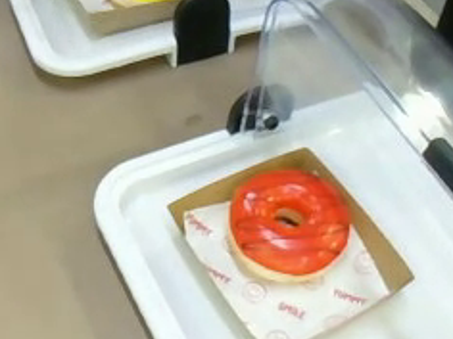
(1) Could you tell me the width of the red donut?
Solution: Best guess: 9 centimetres.
(2) Kindly provide the distance between the red donut near (286, 213) and the cardboard box near (108, 18).
Solution: About 28 centimetres, straight-line.
